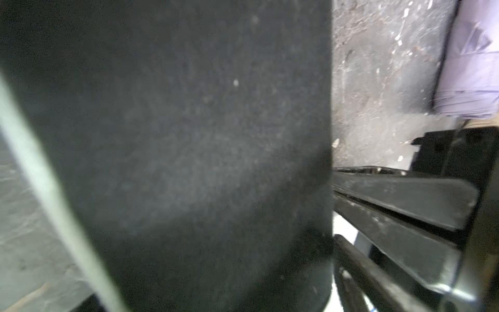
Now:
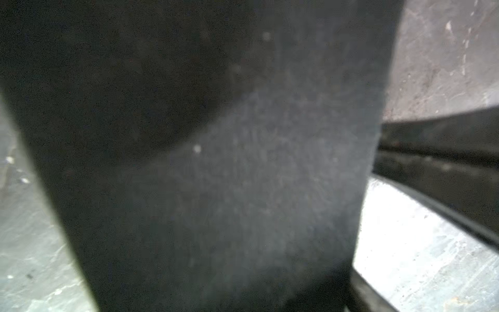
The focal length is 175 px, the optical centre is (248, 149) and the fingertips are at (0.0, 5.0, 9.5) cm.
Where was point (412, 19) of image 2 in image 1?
[362, 57]
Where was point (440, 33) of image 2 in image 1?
[374, 73]
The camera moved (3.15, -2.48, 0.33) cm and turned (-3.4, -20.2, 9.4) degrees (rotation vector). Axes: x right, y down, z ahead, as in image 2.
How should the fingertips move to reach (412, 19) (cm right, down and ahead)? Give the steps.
Same point in image 1: (362, 57)
Lens distortion: small
With the camera's turn undone = (362, 57) rotated by (3.4, 20.2, -9.4) degrees = (463, -28)
Parallax in x = 463 - 412 = 51 px
Pixels from centre = 463 - 248 = 215 px
Depth = (focal length · move right - pixels from centre · move ahead) / parallax = (175 · 3.15 - 215 · 0.33) / 51 = (551.25 - 70.95) / 51 = 480.3 / 51 = 9.4 cm
Right of the camera ≈ 8.9 cm
Down from the camera ≈ -6.6 cm
From the fingertips = (right, down, depth) - fingertips = (8.9, -6.6, 9.4) - (0.0, 5.0, 9.5) = (8.9, -11.6, -0.1) cm
Would closing now pinch that exact spot? no
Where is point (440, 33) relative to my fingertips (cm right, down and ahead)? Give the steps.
Same point in image 1: (374, 73)
Lens distortion: small
With the camera's turn undone = (374, 73) rotated by (3.4, 20.2, -9.4) degrees = (490, -13)
Parallax in x = 490 - 440 = 50 px
Pixels from centre = 490 - 248 = 242 px
Depth = (focal length · move right - pixels from centre · move ahead) / parallax = (175 · 3.15 - 242 · 0.33) / 50 = (551.25 - 79.86) / 50 = 471.39 / 50 = 9.4 cm
Right of the camera ≈ 10.4 cm
Down from the camera ≈ -5.9 cm
From the fingertips = (right, down, depth) - fingertips = (10.4, -5.9, 9.4) - (0.0, 5.0, 9.5) = (10.4, -10.9, -0.1) cm
Would closing now pinch that exact spot? no
